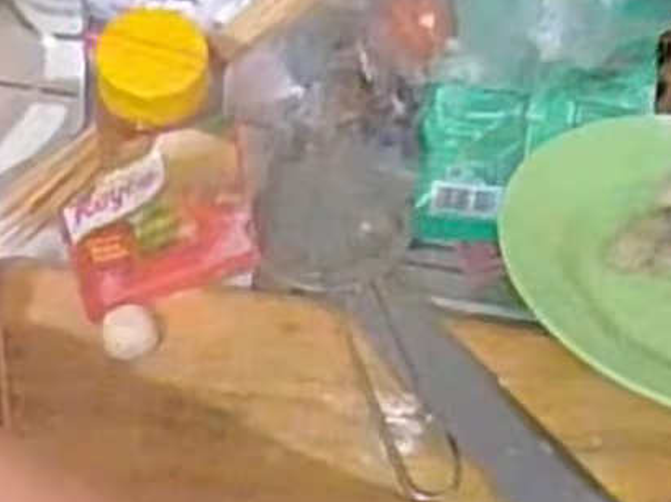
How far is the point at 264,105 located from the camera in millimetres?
643

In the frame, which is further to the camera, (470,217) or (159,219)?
(470,217)

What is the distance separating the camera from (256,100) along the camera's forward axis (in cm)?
64.3

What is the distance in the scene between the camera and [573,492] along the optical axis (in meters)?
0.52

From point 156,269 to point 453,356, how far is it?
0.13 metres

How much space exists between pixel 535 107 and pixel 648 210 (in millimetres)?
77

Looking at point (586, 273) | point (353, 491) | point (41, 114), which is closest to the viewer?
point (353, 491)

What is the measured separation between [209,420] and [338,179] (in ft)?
0.53

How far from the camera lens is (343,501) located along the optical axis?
1.667 feet

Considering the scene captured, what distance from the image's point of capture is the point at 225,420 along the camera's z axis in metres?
0.53

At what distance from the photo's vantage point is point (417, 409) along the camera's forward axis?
0.53 m

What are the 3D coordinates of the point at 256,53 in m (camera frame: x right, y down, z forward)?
(-0.038, -0.094, 0.625)

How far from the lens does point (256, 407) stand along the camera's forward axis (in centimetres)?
52.9

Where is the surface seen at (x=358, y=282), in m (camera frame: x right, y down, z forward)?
(0.010, 0.014, 0.562)

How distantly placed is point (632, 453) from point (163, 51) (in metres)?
0.25

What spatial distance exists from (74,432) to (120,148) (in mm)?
116

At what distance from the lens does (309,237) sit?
605 millimetres

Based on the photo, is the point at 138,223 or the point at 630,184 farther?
the point at 630,184

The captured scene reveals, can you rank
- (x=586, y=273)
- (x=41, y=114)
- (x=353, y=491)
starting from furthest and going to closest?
(x=41, y=114), (x=586, y=273), (x=353, y=491)

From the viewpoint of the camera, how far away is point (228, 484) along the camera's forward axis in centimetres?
51.2

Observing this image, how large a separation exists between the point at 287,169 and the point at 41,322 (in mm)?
158

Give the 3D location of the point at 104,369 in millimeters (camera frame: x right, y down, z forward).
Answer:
(-96, 50, 529)

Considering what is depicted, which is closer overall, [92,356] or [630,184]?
[92,356]
